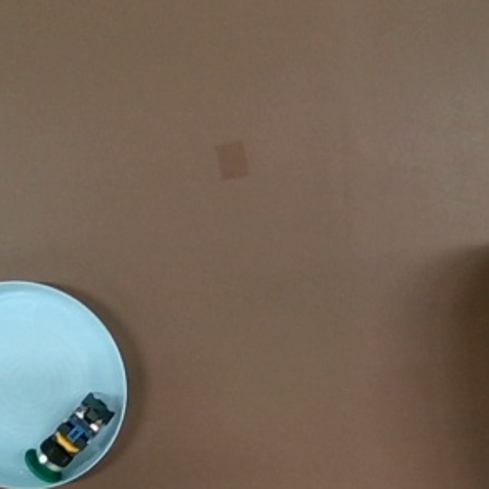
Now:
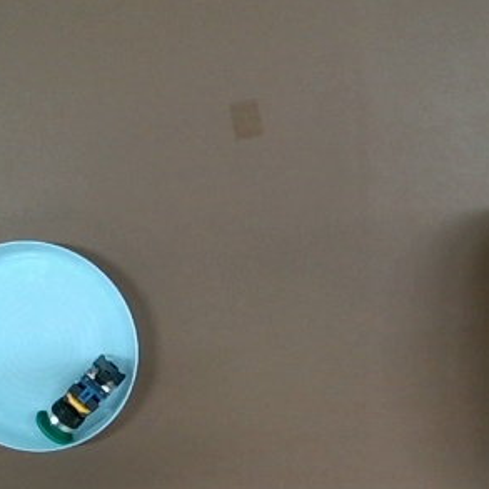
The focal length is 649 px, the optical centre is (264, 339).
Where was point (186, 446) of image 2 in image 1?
[175, 482]
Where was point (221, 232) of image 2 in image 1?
[208, 270]
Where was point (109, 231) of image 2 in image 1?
[97, 269]
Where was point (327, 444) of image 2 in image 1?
[316, 479]
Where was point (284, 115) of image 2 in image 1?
[270, 156]
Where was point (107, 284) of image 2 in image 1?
[96, 323]
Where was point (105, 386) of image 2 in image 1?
[94, 424]
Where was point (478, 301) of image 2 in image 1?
[463, 336]
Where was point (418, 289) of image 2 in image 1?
[403, 325]
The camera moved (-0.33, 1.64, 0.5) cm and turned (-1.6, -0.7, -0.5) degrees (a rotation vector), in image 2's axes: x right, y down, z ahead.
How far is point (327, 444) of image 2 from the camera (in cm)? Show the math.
Same point in image 1: (316, 479)
Lens distortion: small
With the camera's turn undone = (316, 479) rotated by (1.6, 0.7, 0.5) degrees = (323, 461)
Parallax in y = 461 - 444 = 17 px
Pixels from centre = 461 - 339 = 122 px
Depth = (focal length · move down - pixels from centre · move ahead) / parallax = (649 · 1.64 - 122 · 0.5) / 17 = (1064.36 - 61) / 17 = 1003.36 / 17 = 59.0 cm
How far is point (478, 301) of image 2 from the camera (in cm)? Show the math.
Same point in image 1: (463, 336)
Lens distortion: small
With the camera's turn undone = (463, 336) rotated by (1.6, 0.7, 0.5) degrees = (472, 320)
Parallax in y = 320 - 301 = 19 px
Pixels from centre = 320 - 339 = -19 px
Depth = (focal length · move down - pixels from centre · move ahead) / parallax = (649 · 1.64 - (-19) · 0.5) / 19 = (1064.36 - (-9.5)) / 19 = 1073.86 / 19 = 56.5 cm
